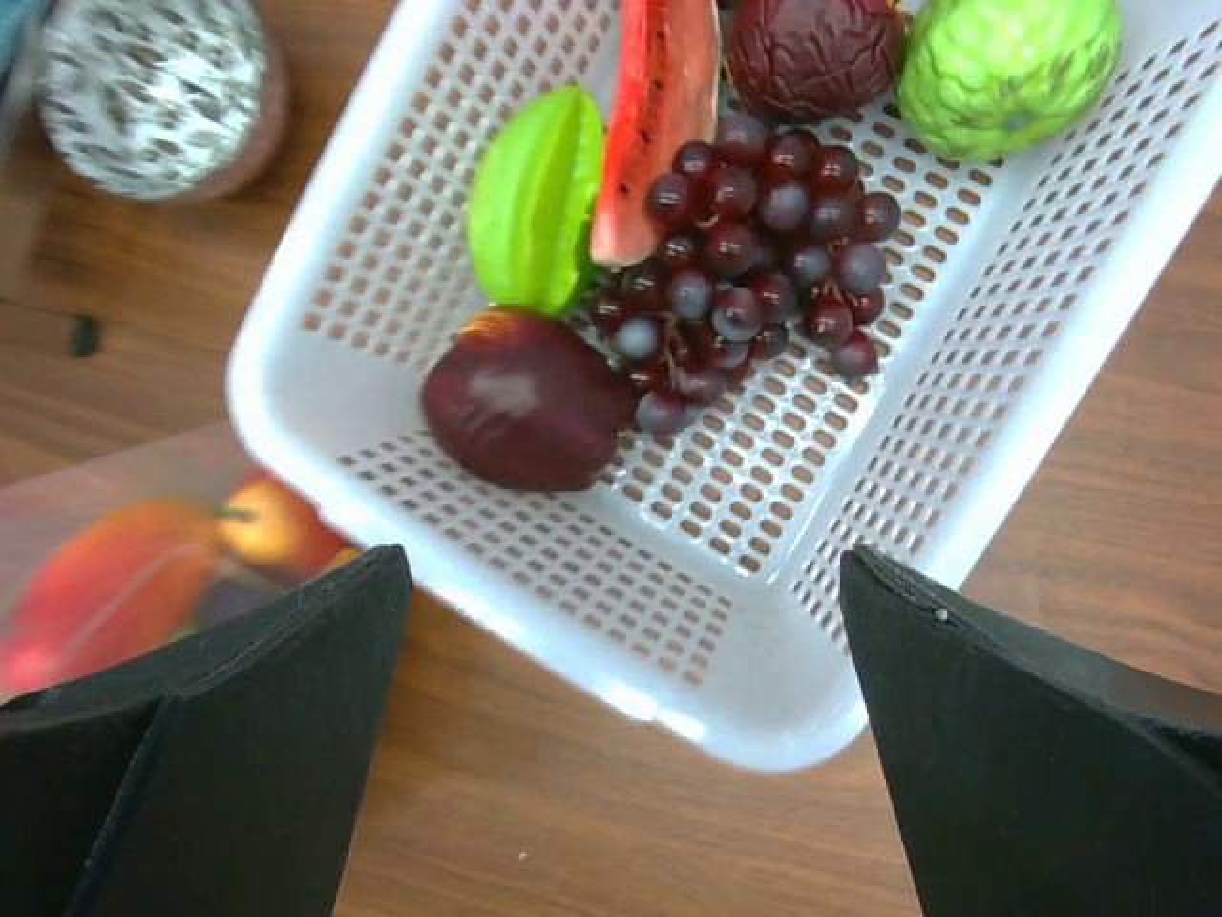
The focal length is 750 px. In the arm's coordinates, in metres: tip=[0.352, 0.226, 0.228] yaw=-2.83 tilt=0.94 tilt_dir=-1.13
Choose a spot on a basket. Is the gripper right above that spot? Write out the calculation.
Basket: pixel (821, 480)
Where the gripper would land: (703, 530)
Offset right in the image ≈ 0.054 m
Offset up in the image ≈ 0.023 m
Image right, in the arm's axes = (cos(yaw), sin(yaw)) = (cos(-2.83), sin(-2.83)) = (-0.952, -0.307)
Image up, in the arm's axes = (-sin(yaw), cos(yaw)) = (0.307, -0.952)
Move = offset right × image right + offset up × image up = 0.054 × (-0.952, -0.307) + 0.023 × (0.307, -0.952) = (-0.044, -0.038) m
Target = tip + move = (0.352, 0.226) + (-0.044, -0.038) = (0.308, 0.188) m
Length of the move = √((-0.044)² + (-0.038)²) = 0.058 m
Lined up (within 0.02 m)? 0.058 ≥ 0.02, so no
